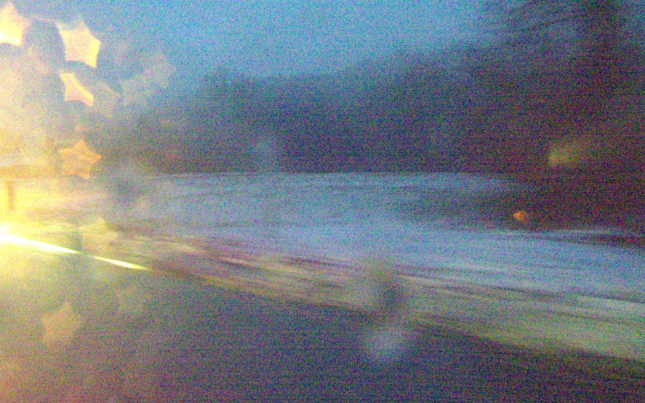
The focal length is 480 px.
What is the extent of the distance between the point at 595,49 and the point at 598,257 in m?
9.88

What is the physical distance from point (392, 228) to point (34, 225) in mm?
9968

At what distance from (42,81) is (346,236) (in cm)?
777

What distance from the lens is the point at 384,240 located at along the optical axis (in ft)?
29.9

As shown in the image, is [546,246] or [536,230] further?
[536,230]

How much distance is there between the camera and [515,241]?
8.64 meters

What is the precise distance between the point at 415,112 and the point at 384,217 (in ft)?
38.6

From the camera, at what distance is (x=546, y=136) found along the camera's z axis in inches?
466

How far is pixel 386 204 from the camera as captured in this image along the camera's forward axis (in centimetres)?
2074

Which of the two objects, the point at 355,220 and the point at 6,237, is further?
the point at 355,220

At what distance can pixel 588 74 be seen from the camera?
47.3 feet

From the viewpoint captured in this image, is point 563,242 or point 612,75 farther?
point 612,75

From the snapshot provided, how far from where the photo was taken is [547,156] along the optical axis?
12.0 metres

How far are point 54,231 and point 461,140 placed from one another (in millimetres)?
10988

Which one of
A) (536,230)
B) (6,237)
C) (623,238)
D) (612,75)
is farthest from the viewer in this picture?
(612,75)

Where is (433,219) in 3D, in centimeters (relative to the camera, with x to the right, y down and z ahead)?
(335, 52, 1475)

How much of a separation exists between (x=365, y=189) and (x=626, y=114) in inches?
851

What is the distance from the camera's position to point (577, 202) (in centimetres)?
1117

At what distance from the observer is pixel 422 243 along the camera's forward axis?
865 centimetres

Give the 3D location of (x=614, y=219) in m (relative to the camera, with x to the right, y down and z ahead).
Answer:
(6.04, 0.35, 10.29)

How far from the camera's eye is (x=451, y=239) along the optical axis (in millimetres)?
9633

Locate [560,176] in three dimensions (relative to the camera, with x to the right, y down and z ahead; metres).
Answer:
(5.56, -0.58, 11.53)

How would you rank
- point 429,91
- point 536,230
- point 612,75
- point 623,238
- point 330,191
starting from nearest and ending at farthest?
1. point 623,238
2. point 536,230
3. point 612,75
4. point 429,91
5. point 330,191
